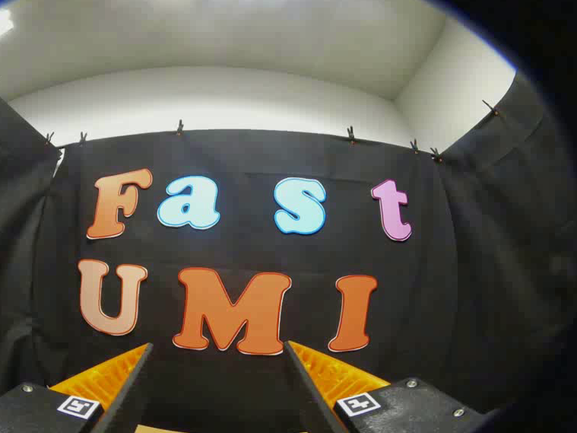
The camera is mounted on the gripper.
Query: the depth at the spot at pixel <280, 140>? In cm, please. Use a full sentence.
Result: The estimated depth of the spot at pixel <280, 140> from the camera is 90.0 cm.
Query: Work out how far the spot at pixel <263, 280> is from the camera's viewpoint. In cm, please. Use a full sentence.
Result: The range from the camera to the spot at pixel <263, 280> is 73.0 cm.
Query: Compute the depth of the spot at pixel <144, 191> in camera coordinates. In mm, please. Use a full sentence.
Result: The distance from the camera to the spot at pixel <144, 191> is 765 mm.
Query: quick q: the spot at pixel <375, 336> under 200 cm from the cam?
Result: Yes.
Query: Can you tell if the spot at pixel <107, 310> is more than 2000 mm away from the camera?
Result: No.
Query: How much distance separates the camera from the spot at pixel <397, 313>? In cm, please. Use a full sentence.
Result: The depth of the spot at pixel <397, 313> is 76.8 cm.
